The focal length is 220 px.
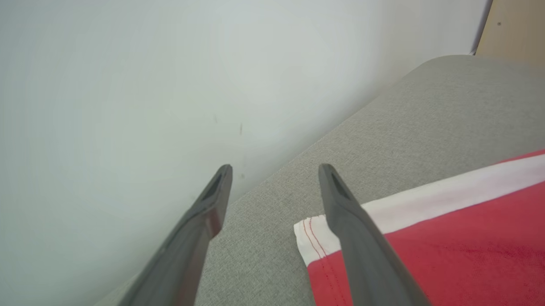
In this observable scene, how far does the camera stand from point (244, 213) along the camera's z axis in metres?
0.23

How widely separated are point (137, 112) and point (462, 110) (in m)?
0.45

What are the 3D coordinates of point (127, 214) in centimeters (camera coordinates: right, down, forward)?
(-20.7, 8.8, 30.1)

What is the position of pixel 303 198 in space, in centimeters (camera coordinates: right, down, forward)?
(3.3, 4.9, 23.4)

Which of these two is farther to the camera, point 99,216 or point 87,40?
point 99,216

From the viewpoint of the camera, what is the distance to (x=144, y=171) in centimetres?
29.5

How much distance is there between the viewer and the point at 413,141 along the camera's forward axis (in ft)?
0.90

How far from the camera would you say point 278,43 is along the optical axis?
347 millimetres

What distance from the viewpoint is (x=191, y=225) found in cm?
7.4

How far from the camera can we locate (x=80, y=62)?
8.53 inches

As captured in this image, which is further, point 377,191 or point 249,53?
point 249,53

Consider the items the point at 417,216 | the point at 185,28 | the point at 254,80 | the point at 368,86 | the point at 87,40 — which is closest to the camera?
the point at 417,216

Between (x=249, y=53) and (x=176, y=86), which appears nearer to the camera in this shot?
(x=176, y=86)

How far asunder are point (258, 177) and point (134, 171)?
21.4 cm

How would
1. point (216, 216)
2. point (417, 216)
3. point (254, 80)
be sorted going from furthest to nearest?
1. point (254, 80)
2. point (417, 216)
3. point (216, 216)

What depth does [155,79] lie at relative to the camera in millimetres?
264

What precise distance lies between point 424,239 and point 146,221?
352 millimetres

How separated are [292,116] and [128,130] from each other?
273mm

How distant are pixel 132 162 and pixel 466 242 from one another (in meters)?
0.36

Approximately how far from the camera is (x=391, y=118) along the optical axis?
1.079 feet

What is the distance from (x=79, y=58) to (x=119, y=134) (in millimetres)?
87

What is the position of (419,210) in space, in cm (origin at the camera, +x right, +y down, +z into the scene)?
(13.0, 5.1, 18.7)

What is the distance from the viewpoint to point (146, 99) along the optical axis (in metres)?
0.27
